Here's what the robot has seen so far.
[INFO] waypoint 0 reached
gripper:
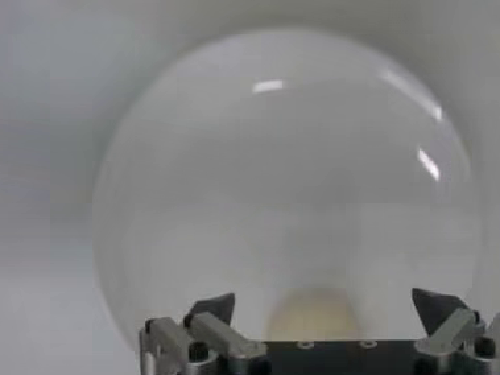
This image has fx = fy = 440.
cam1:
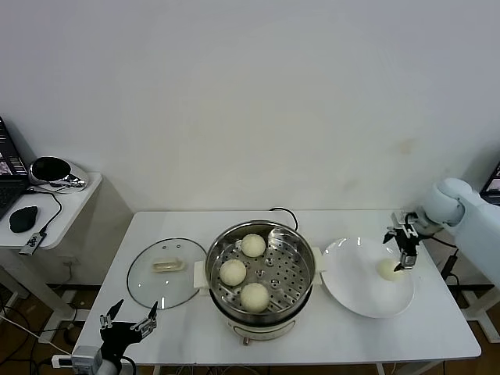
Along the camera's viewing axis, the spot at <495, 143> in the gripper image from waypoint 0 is 38.0 centimetres out.
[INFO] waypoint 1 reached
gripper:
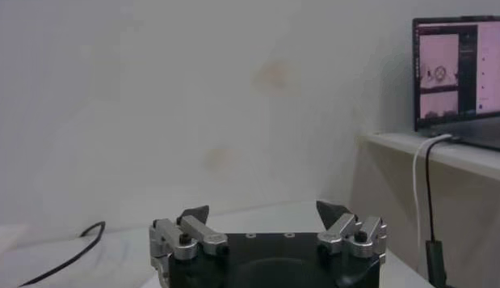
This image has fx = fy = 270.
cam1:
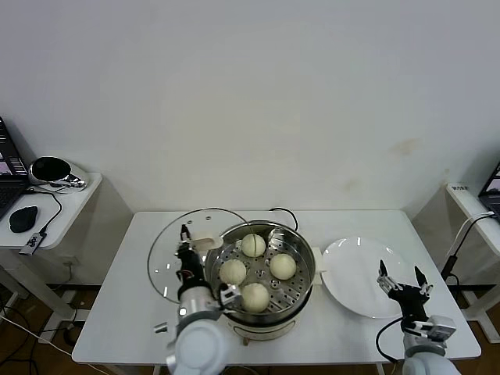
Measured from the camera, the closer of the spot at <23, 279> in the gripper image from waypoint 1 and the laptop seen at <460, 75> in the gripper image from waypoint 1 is the spot at <23, 279> in the gripper image from waypoint 1.
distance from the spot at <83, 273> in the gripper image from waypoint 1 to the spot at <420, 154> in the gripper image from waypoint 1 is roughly 67.6 centimetres
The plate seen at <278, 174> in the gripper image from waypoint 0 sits 36.3 centimetres from the camera.
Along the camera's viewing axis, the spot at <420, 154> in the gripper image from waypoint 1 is 52.6 centimetres out.
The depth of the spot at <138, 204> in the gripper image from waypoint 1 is 61.1 centimetres.
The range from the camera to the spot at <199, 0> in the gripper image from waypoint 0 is 36.5 centimetres.
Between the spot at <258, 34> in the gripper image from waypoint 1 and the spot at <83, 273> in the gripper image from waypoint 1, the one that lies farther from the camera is the spot at <258, 34> in the gripper image from waypoint 1.
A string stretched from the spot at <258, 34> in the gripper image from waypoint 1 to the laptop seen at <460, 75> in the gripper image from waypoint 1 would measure 51.6 centimetres.
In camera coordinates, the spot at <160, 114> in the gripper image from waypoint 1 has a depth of 58.7 centimetres.
